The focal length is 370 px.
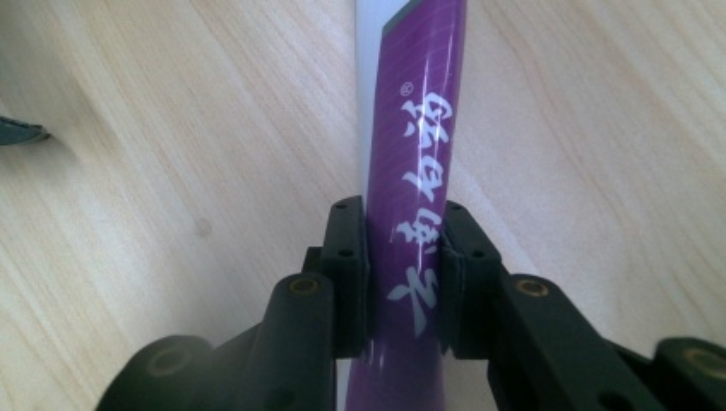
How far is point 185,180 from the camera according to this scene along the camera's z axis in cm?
12.7

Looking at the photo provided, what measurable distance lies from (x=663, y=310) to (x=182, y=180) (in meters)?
0.157

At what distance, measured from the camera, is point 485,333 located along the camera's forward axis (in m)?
0.077

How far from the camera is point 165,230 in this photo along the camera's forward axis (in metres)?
0.127

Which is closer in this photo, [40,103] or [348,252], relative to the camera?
[348,252]

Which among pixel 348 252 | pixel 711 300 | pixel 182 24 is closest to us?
pixel 348 252

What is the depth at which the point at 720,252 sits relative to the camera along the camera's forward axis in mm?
108

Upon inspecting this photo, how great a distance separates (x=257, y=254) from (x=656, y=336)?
0.406 feet

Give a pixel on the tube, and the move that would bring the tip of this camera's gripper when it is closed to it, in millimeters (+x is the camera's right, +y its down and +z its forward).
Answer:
[416, 172], offset (3, -14, -30)

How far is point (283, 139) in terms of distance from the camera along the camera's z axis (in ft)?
0.408

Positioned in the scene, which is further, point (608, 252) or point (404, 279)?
point (608, 252)

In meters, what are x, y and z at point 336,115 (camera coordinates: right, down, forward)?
(-0.009, -0.029, 0.123)

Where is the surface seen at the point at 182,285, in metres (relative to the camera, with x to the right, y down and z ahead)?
(-0.061, 0.027, 0.125)

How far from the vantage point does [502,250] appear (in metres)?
0.115

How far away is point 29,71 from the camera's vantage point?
5.38 inches

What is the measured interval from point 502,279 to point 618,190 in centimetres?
6.7

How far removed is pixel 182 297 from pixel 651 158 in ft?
0.510

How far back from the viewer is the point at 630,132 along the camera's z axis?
0.370 feet
